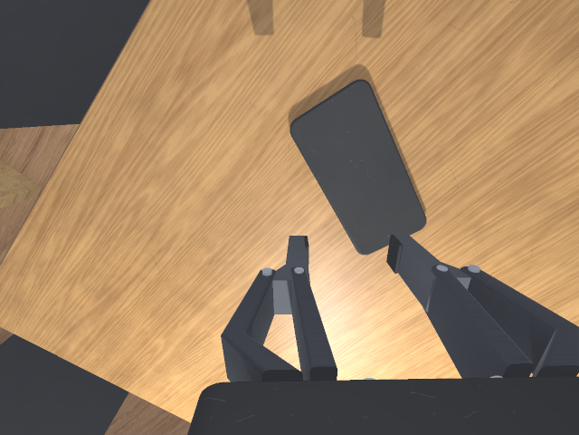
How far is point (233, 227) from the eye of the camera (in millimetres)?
254

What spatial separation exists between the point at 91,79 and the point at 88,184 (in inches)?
23.38

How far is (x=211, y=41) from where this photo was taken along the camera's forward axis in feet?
0.628

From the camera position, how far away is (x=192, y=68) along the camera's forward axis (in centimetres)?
19.9

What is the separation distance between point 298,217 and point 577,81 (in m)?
0.254

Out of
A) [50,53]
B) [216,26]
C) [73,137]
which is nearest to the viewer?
[216,26]

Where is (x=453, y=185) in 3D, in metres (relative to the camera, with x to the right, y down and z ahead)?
(0.156, -0.030, 0.234)

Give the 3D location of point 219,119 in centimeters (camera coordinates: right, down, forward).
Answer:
(-6.1, -8.5, 21.4)

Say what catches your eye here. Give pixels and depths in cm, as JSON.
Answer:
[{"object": "phone", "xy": [359, 167], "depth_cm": 22.0}]

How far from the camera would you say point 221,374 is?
1.134 ft

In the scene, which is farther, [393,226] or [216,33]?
[393,226]

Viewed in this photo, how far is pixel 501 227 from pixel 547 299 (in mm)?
124

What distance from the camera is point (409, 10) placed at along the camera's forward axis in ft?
0.597

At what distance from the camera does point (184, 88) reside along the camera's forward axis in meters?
0.204

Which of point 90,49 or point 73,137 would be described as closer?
point 73,137

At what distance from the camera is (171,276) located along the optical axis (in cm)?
28.0

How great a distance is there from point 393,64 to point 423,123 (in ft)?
0.181

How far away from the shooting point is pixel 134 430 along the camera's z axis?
1.875 meters
